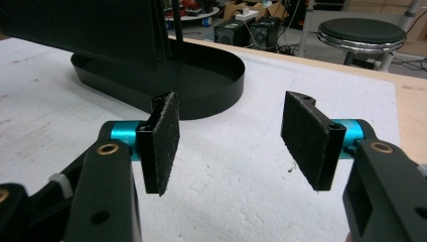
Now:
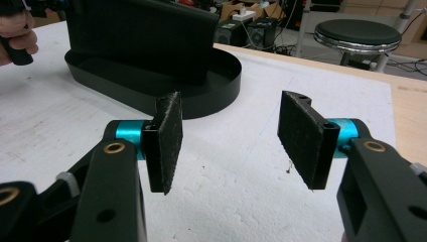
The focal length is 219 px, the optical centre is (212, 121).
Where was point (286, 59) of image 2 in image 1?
[289, 59]
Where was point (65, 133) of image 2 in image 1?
[72, 134]
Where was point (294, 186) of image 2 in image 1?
[298, 185]
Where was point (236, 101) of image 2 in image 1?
[239, 101]
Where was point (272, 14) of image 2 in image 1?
[275, 14]
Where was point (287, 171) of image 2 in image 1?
[290, 171]
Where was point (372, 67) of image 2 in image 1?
[376, 65]
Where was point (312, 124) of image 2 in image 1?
[318, 125]
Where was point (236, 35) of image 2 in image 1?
[238, 35]
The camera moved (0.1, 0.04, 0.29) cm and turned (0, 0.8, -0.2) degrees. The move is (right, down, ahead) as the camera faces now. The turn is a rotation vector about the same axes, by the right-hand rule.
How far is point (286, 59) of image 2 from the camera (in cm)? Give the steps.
In image 1: (289, 59)
Lens distortion: small
Without the rotation = (289, 59) rotated by (0, -0.8, 0.2) degrees = (286, 60)
Shift in y = 60 - 59 = 1 px, too small to triangulate
Depth ≈ 41.2 cm
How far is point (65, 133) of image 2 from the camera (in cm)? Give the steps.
In image 1: (72, 134)
Lens distortion: small
Without the rotation = (72, 134) rotated by (0, -0.8, 0.2) degrees = (68, 134)
Shift in x = 68 - 65 = 3 px, too small to triangulate
Depth ≈ 23.6 cm
